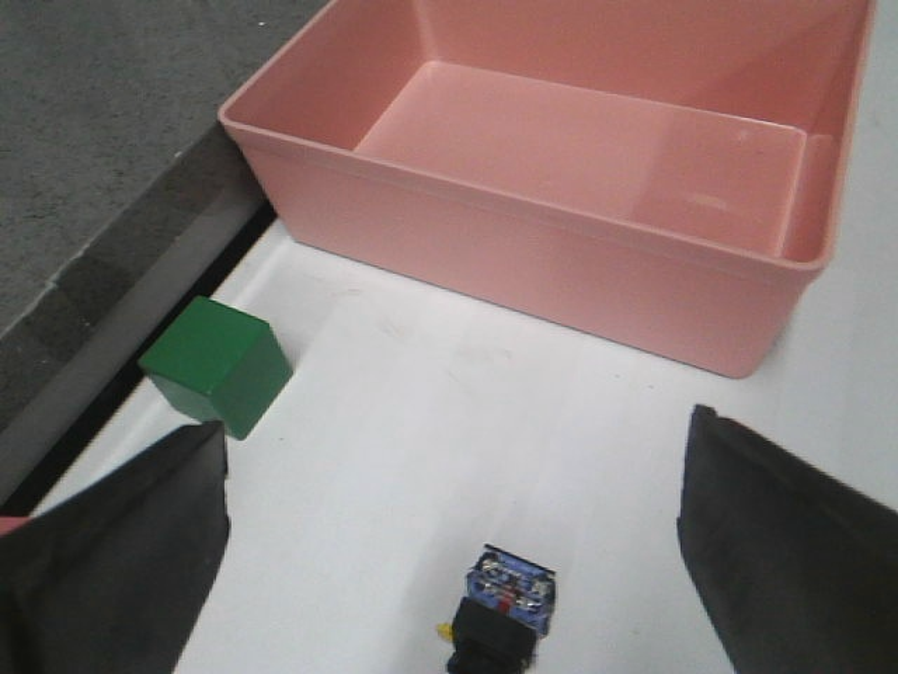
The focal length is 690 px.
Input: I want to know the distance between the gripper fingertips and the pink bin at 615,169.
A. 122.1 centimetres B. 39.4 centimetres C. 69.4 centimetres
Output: B
